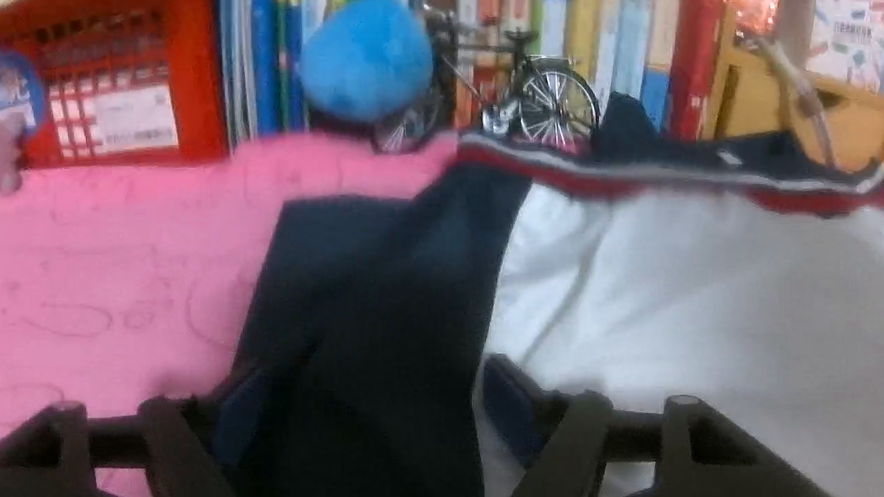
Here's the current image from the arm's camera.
Which way, left or right, should the blue plush ball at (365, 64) be dragged across the image to reach the pink cloth at (103, 289)?
(a) right (b) left
b

The model bicycle doesn't move, so does the pink cloth at (103, 289) have to travel farther from the camera or closer to the camera to get to it?
(a) closer (b) farther
b

I need to know whether the blue plush ball is narrow enough for fingers that open to 100 millimeters. Is it?
(a) No (b) Yes
b

What horizontal direction, left or right, takes the model bicycle to the blue plush ball in this picture?
(a) right (b) left
b

To bring the pink cloth at (103, 289) over to the blue plush ball, does the robot need to move it down or up in the image?
(a) down (b) up
b

Image-space vertical direction of the model bicycle relative to the pink cloth at (103, 289): up or down?
(a) down (b) up
b

